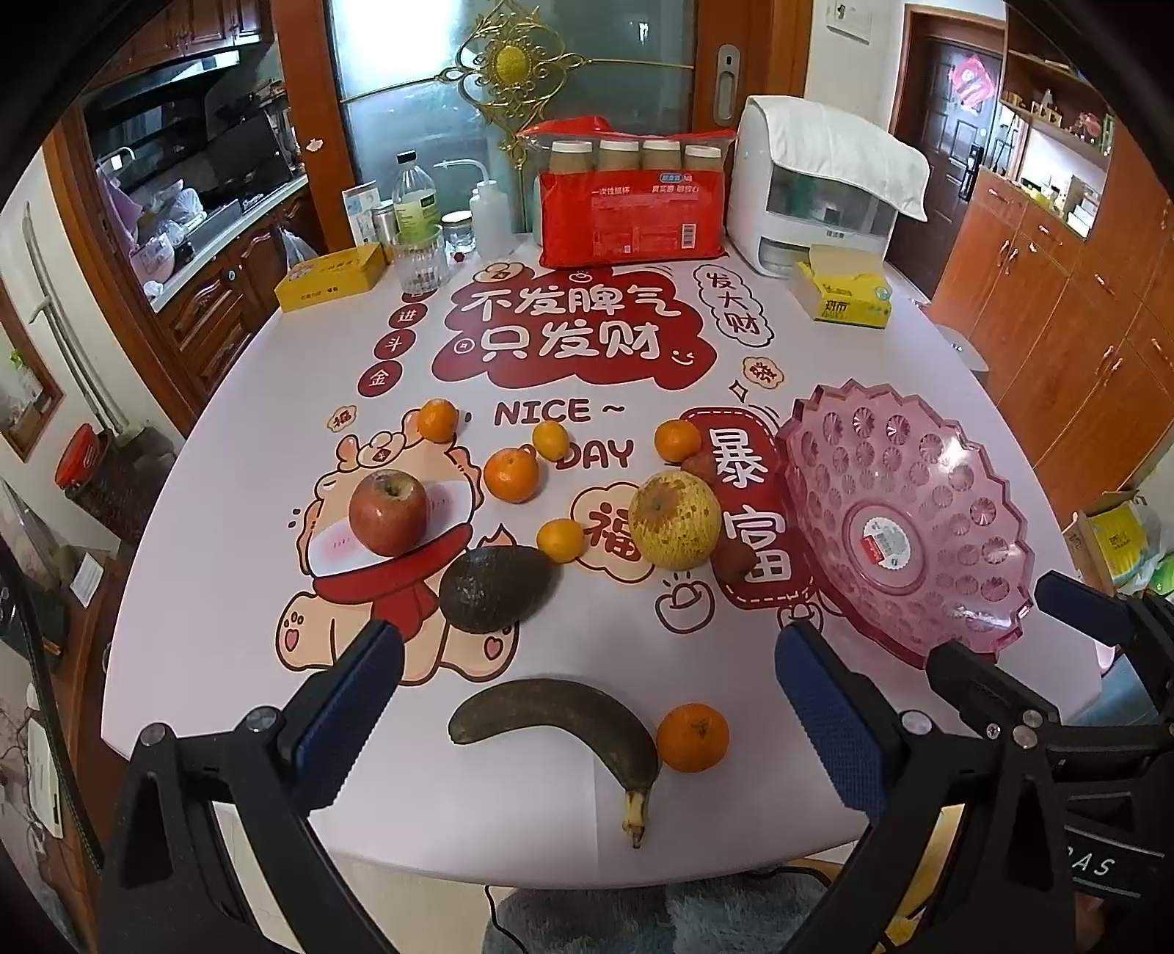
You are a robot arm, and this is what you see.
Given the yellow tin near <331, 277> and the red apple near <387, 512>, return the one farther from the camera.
The yellow tin is more distant.
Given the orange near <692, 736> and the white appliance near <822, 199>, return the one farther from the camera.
The white appliance is more distant.
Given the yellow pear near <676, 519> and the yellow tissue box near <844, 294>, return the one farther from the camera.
The yellow tissue box is more distant.
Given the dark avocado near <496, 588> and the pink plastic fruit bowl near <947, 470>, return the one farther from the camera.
The pink plastic fruit bowl is more distant.
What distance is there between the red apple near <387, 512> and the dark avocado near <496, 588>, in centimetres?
Estimated: 10.1 cm.
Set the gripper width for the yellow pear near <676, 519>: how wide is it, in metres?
Probably around 0.065 m.
